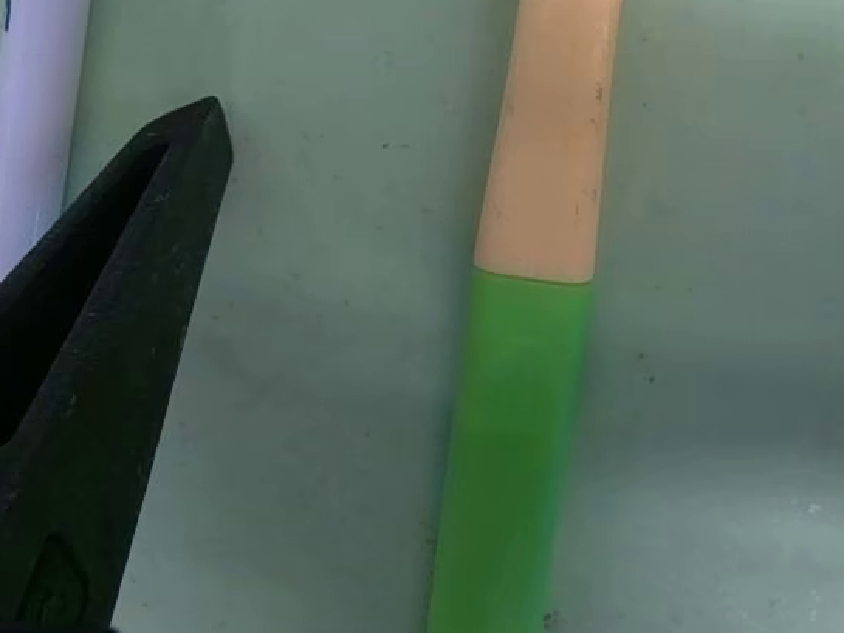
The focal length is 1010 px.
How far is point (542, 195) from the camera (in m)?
0.116
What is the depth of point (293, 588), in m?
0.127
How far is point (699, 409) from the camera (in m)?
0.123
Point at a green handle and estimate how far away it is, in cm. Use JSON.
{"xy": [528, 313], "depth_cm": 11.8}
